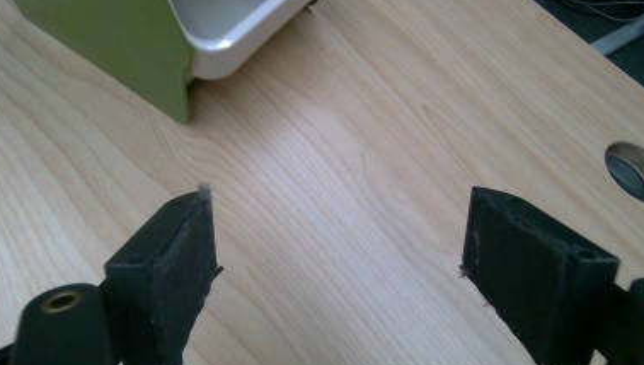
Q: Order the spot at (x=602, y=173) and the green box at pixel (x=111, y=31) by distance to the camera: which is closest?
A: Should be the green box at pixel (x=111, y=31).
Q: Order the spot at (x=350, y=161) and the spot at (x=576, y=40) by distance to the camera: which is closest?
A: Should be the spot at (x=350, y=161).
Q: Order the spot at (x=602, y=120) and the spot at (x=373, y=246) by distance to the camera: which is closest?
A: Should be the spot at (x=373, y=246).
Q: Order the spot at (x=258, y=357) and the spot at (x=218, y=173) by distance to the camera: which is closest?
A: Should be the spot at (x=258, y=357).
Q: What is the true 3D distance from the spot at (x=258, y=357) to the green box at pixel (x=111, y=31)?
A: Somewhere around 172 mm.
